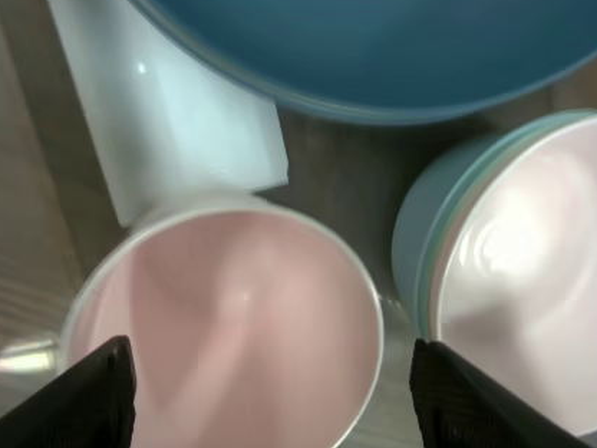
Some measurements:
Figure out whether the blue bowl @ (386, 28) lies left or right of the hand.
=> The lateral correction needed for the blue bowl @ (386, 28) is to the right.
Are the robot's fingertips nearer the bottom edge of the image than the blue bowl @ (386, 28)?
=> Yes.
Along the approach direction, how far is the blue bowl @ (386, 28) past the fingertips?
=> In the pointing direction, the distance still to close between the jaws and the blue bowl @ (386, 28) is 4.7 inches.
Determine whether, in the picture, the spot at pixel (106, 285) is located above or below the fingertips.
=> In the picture, the spot at pixel (106, 285) is above the fingertips.
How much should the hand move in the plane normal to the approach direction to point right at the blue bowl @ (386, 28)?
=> The alignment correction needed for the blue bowl @ (386, 28) in the end effector's frame is 1.5 inches right and 2.1 inches up.
